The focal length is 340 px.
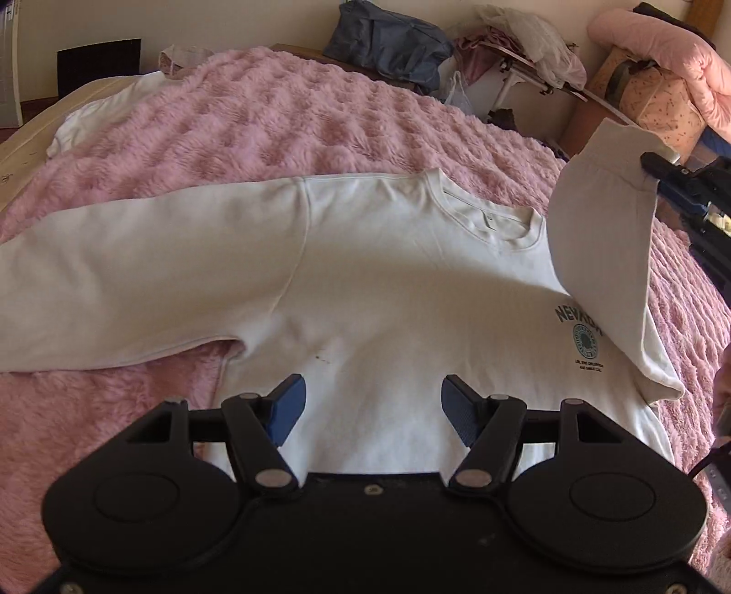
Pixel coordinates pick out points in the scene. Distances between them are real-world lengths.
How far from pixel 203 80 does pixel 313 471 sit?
0.632m

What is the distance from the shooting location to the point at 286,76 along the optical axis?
1.815ft

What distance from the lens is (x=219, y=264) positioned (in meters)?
0.267

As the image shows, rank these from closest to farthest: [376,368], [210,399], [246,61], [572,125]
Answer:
[210,399] → [376,368] → [246,61] → [572,125]

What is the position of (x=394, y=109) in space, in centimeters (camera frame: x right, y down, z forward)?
(4.3, -40.1, 64.5)

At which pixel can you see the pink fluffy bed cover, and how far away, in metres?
[256,123], 0.414 metres

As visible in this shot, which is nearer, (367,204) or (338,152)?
(367,204)

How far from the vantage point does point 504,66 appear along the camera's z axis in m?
1.175

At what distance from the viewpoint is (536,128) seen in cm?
148.6

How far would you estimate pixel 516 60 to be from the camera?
109.3 cm

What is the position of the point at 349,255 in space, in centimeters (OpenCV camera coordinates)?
(-2.3, -3.9, 31.4)

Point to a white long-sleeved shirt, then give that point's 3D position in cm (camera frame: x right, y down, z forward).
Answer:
(389, 283), at (1.3, -1.3, 30.7)

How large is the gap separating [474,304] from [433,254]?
0.227ft

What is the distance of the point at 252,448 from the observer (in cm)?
6.9

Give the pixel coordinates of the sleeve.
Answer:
[602,228]

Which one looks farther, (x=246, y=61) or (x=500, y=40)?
(x=500, y=40)

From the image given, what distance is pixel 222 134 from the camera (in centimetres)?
37.8

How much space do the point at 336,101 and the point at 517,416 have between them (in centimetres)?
65.8

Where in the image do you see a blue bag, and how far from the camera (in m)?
(389, 41), 1.115 m

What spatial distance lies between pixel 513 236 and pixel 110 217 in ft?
1.549

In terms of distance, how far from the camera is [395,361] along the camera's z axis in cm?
26.1
